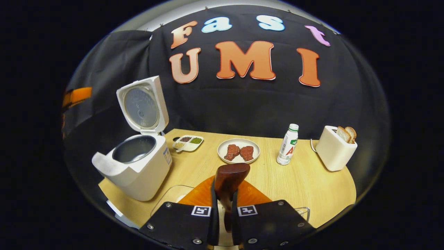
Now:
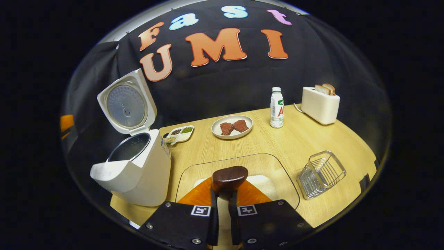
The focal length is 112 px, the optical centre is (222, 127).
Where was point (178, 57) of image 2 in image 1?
[205, 64]
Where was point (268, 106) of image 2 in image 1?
[284, 134]
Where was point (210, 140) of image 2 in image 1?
[212, 158]
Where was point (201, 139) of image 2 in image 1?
[205, 154]
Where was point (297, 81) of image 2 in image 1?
[322, 114]
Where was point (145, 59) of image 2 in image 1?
[174, 58]
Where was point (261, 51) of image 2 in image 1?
[291, 74]
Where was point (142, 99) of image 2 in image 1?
[155, 107]
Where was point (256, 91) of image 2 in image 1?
[275, 118]
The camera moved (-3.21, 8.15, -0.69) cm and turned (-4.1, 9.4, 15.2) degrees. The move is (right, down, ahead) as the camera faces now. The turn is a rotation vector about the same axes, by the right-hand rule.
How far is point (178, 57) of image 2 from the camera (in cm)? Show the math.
Match in image 1: (205, 64)
Lens distortion: too large to triangulate
Depth by eye: about 57.5 cm
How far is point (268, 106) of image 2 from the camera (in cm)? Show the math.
Match in image 1: (284, 134)
Lens distortion: too large to triangulate
Depth by eye: about 76.4 cm
